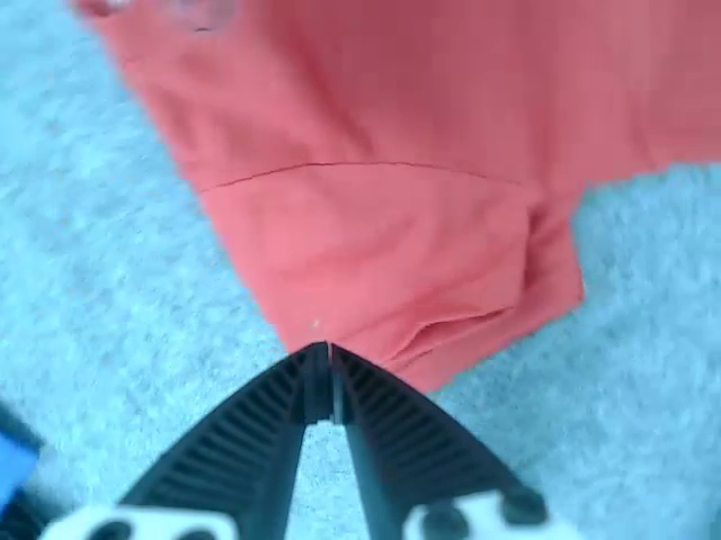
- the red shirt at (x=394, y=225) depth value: 208 millimetres
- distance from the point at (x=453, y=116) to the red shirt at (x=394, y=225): 49 millimetres
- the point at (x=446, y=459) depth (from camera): 91 millimetres
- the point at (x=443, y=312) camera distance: 204 millimetres
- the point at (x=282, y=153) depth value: 194 millimetres
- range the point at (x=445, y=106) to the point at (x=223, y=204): 95 millimetres
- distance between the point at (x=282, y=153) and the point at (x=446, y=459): 137 millimetres
